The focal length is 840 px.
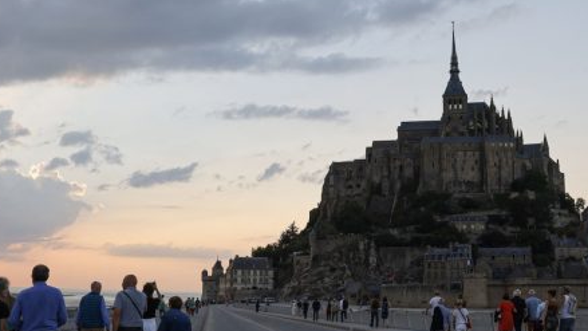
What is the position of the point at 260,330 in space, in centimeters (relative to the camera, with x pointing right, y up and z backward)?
(-156, -774, -4005)

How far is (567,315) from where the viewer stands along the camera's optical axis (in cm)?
2129

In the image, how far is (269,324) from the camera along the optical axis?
48.1 meters

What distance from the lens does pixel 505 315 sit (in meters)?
25.4

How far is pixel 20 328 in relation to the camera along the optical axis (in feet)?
31.8

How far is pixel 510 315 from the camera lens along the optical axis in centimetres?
2560

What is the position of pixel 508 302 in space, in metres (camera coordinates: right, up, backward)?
(6.50, -4.14, -25.51)

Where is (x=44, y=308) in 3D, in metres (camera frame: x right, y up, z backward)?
(-2.78, -1.60, -9.59)

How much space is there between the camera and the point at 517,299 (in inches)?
980

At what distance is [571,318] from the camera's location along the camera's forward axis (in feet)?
69.8

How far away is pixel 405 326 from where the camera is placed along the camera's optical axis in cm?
4084

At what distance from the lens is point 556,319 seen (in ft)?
71.9
